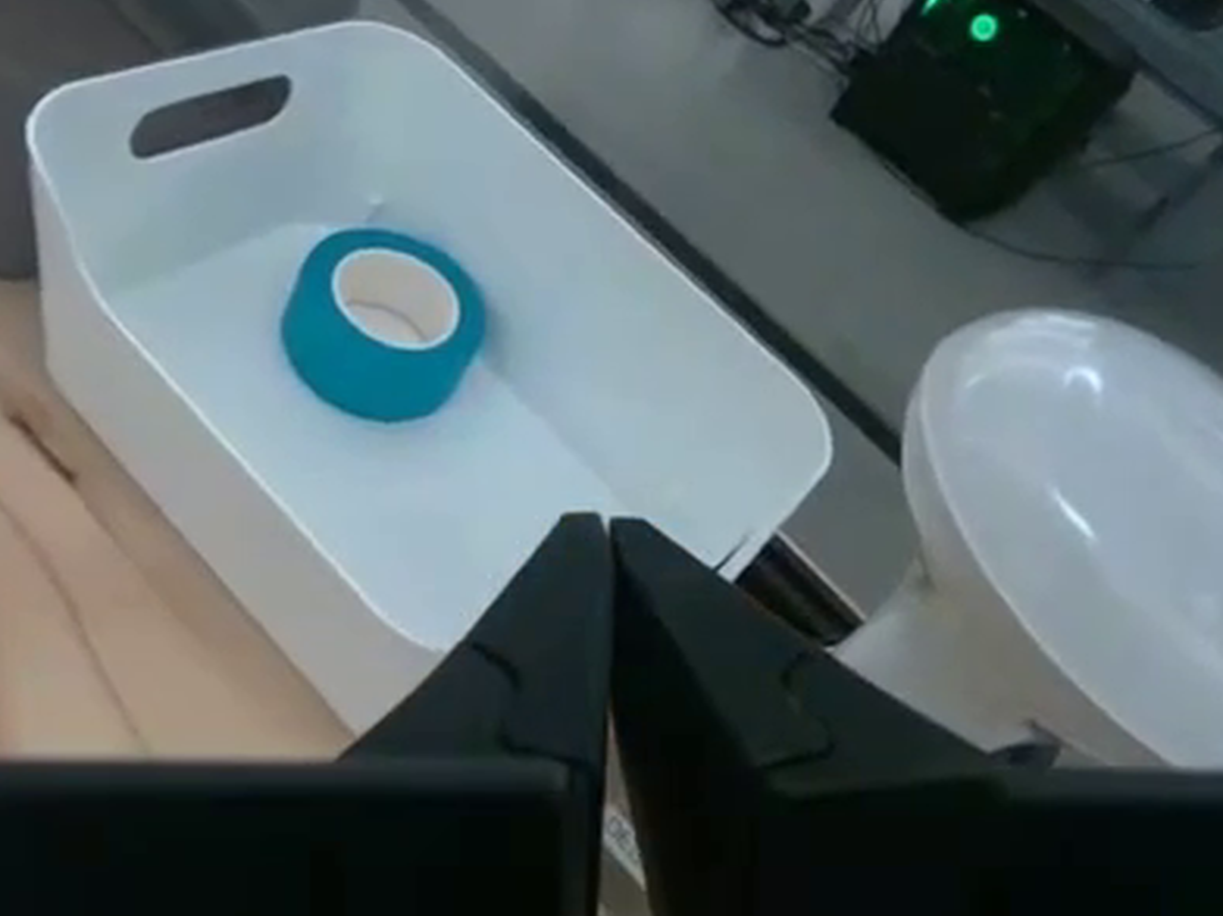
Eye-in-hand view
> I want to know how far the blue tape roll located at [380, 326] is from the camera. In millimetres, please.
326
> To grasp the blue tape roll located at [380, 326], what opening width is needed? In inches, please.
2.3
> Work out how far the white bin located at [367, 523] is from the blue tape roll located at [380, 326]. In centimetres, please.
6.4
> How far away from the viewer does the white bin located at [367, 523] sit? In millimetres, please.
302
